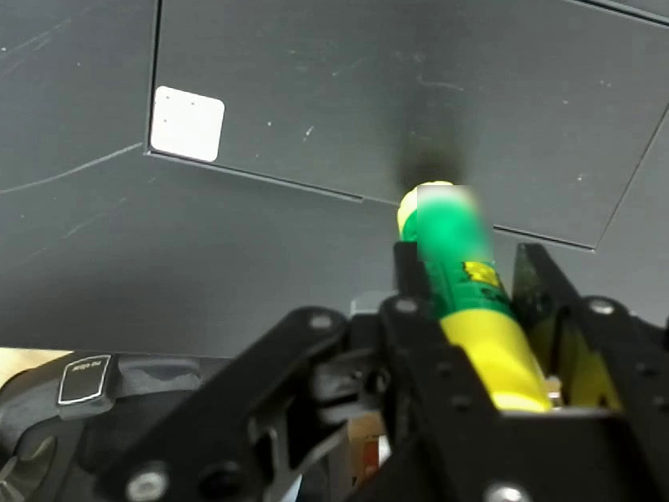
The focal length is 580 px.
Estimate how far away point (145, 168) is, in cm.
32.1
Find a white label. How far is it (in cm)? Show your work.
Pixel: (185, 112)
Endpoints: (152, 117), (221, 131)
Size in the image = sqrt((221 - 152)^2 + (131 - 117)^2) = 70 px
True size ≈ 2.7 cm
Distance from the camera = focal length * true size / size in the image = 580 * 2.7 / 70 = 22.4 cm
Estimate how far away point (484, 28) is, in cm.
21.3
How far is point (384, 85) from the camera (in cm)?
22.3
